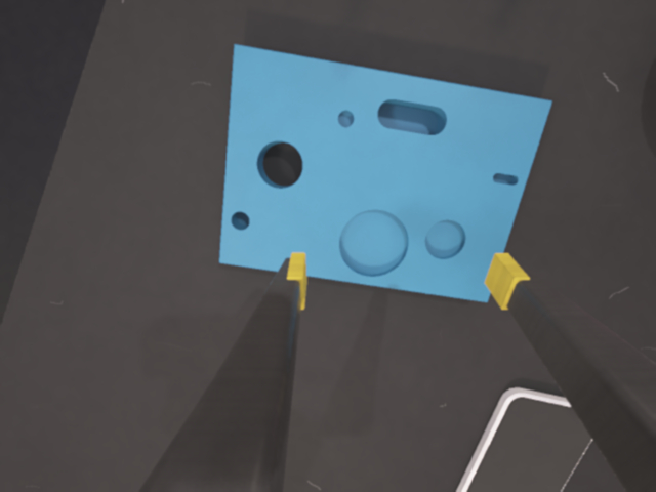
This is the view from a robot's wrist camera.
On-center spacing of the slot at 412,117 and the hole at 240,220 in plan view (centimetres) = 11.0
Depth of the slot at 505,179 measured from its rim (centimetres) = 0.6
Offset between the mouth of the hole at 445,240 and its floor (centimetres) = 0.4
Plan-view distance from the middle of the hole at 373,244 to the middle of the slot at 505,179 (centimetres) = 8.1
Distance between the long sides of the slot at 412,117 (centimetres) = 1.4
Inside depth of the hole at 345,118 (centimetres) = 0.5
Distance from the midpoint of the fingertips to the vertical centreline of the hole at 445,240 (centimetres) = 4.4
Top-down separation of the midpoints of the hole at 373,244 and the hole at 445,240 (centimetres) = 4.2
